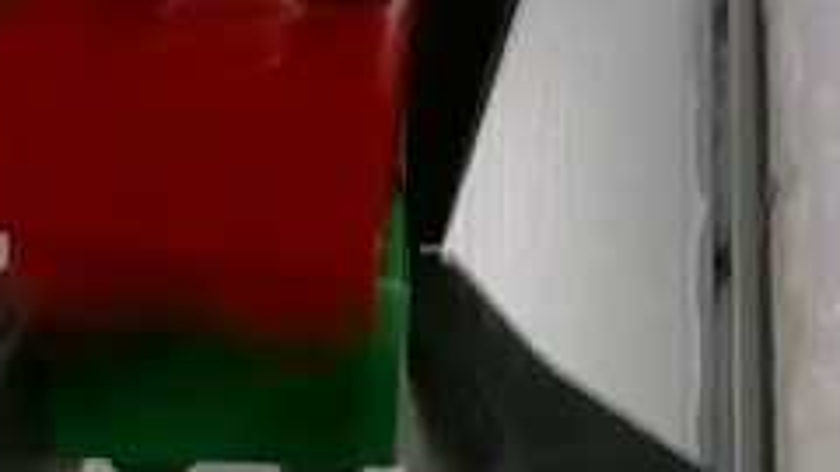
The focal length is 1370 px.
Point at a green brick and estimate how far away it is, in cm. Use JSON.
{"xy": [145, 403], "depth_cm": 12.5}
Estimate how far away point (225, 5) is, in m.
0.113
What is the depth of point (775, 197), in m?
0.475
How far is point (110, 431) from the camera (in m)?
0.127
